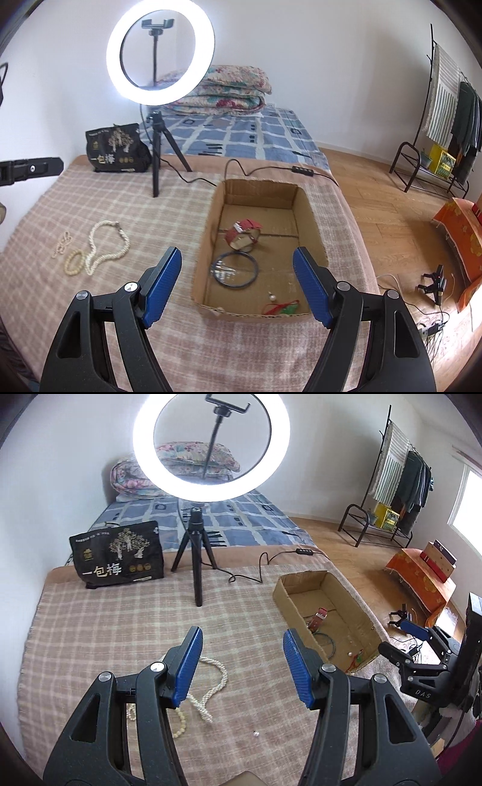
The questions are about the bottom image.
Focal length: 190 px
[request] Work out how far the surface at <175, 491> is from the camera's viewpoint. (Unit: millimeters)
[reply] 276 mm
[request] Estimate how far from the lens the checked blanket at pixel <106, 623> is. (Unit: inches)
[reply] 12.2 in
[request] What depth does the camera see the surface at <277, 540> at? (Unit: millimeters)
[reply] 700 mm
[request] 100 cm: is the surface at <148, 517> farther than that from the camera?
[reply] Nope
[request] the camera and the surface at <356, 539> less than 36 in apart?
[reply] Nope
